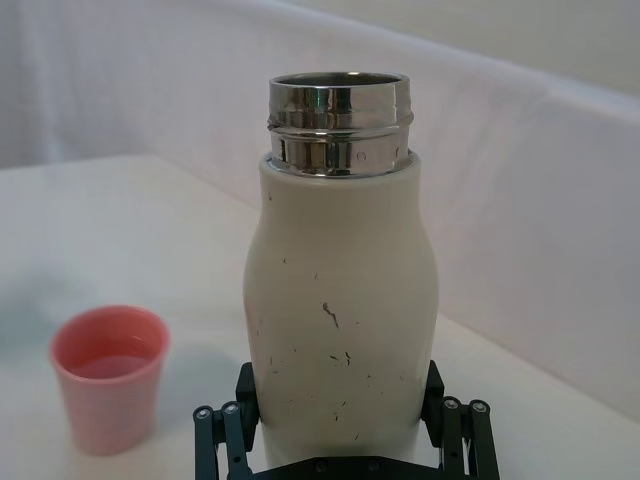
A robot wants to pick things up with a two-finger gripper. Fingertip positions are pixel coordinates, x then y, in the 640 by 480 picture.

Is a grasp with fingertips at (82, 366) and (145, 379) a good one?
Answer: No

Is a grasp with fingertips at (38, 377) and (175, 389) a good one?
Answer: Yes

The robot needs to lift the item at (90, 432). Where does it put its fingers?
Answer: [[31, 381], [183, 359]]

